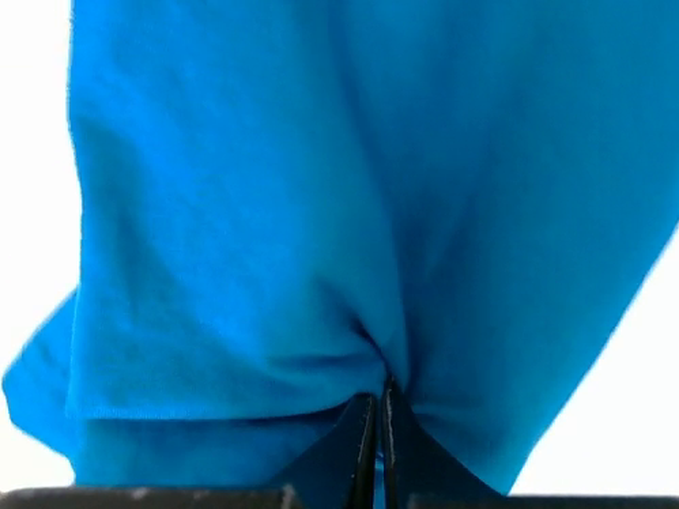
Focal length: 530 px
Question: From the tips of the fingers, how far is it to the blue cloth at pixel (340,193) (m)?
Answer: 0.055 metres

